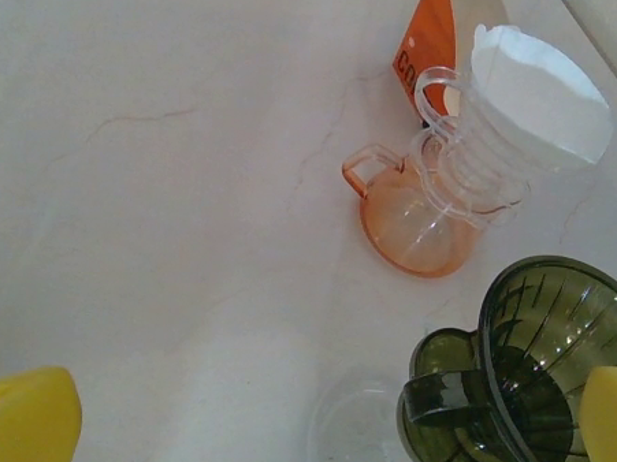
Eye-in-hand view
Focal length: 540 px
Seen from the camera, the surface at column 22, row 133 lies at a depth of 38.0 centimetres.
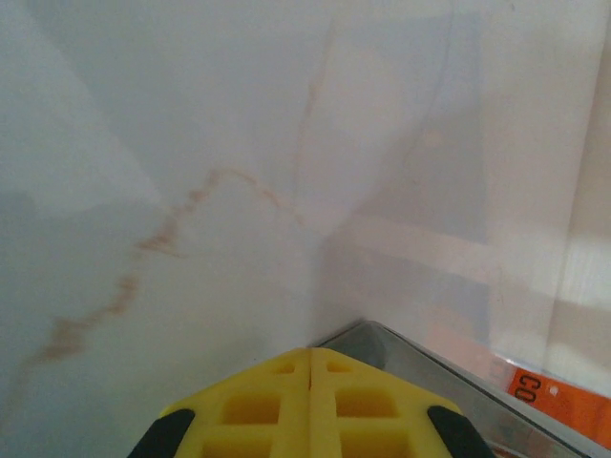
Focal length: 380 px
Seen from the camera, the surface at column 96, row 260 lies at a depth of 6.4 centimetres.
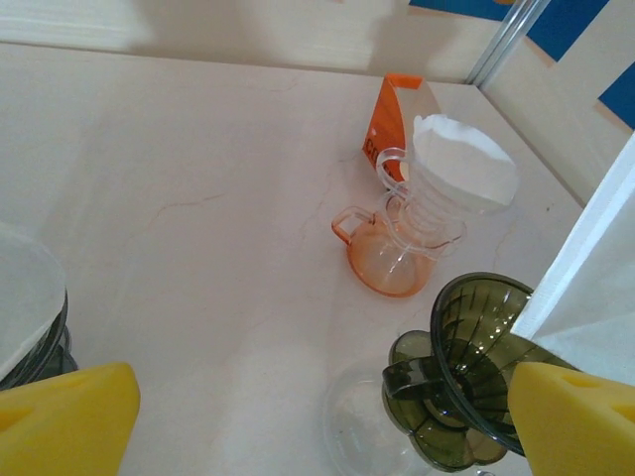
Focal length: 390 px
Seen from the camera, the surface at column 476, row 181 lies at a depth of 32.3 centimetres.
